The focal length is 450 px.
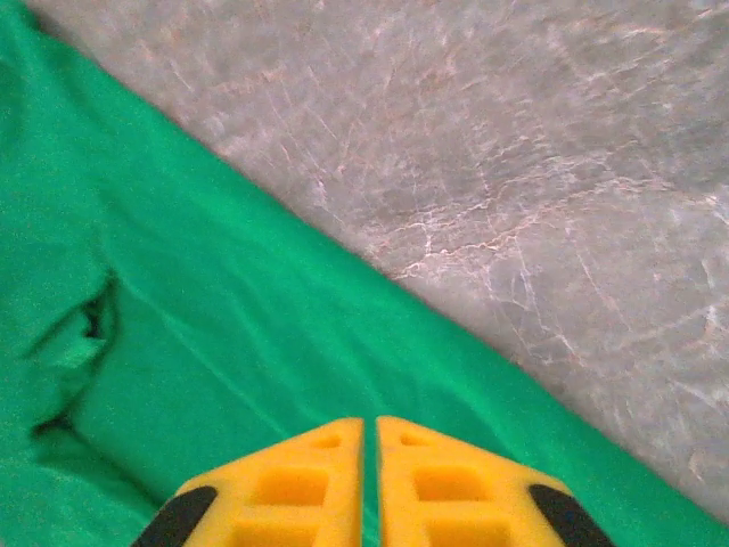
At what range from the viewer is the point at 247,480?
65 mm

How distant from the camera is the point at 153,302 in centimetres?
24.7

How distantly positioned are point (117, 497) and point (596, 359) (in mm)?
255

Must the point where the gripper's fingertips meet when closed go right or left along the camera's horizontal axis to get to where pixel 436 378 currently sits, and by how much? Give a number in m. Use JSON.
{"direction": "right", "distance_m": 0.030}

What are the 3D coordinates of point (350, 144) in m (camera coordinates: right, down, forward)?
(-0.010, -0.063, 0.223)

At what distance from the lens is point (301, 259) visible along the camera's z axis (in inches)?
8.78

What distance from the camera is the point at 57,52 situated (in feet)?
0.94

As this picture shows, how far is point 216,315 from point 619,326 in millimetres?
191

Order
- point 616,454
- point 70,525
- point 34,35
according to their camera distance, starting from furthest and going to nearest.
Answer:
1. point 34,35
2. point 70,525
3. point 616,454

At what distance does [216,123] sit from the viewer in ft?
0.82

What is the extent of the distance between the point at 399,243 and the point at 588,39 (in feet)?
0.40

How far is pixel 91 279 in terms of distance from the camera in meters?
0.27

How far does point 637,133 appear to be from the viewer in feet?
0.60

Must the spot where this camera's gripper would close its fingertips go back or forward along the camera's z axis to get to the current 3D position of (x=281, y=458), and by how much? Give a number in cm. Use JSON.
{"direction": "back", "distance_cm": 2.2}

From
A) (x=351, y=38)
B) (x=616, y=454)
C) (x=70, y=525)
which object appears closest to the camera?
(x=616, y=454)

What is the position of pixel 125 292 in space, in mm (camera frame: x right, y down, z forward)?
(-142, 13, 258)

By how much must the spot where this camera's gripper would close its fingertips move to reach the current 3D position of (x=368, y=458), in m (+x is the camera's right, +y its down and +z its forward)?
(-0.001, 0.052, 0.110)

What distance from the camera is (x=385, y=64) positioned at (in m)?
0.22

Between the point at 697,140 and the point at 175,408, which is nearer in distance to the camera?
the point at 697,140

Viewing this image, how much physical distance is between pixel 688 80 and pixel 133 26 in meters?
0.30

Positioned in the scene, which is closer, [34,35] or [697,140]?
[697,140]

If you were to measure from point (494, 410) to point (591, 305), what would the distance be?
0.06 m

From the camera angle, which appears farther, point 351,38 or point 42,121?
point 42,121

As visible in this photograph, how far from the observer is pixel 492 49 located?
0.671 feet

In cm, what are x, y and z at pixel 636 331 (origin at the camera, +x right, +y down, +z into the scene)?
(10.8, 2.5, 17.9)

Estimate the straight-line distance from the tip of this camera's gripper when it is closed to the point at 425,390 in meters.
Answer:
0.11

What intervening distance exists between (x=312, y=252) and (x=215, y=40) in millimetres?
140
